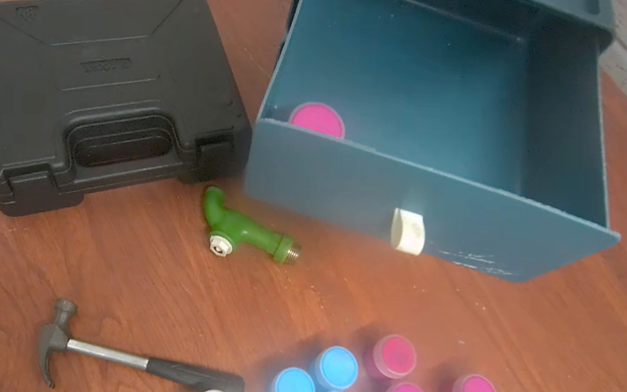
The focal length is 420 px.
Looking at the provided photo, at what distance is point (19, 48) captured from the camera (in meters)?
0.362

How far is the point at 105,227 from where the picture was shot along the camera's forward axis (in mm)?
368

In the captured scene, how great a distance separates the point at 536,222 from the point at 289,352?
0.226 meters

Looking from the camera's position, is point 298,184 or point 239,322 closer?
point 298,184

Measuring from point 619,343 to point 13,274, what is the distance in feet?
1.980

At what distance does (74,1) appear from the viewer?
1.335ft

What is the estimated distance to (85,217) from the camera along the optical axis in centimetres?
36.7

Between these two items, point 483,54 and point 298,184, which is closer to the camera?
point 298,184

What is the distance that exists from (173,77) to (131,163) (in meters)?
0.085

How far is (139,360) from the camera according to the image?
312 millimetres

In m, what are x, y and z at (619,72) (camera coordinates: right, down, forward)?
(0.448, -0.163, 0.734)

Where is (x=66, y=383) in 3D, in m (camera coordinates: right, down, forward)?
(-0.200, 0.141, 0.296)

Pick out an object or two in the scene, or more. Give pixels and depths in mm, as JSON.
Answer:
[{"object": "hammer", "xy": [116, 355], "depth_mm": 309}, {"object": "case", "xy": [103, 95], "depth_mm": 361}, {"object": "green toy", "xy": [246, 226], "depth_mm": 384}, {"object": "open drawer", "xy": [471, 217], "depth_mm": 223}]

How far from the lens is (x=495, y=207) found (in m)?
0.215

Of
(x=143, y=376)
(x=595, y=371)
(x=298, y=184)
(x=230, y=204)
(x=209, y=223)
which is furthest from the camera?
(x=595, y=371)

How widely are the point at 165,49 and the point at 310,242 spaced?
0.734ft

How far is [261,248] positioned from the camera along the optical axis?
1.315 ft

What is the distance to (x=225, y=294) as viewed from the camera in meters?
0.370
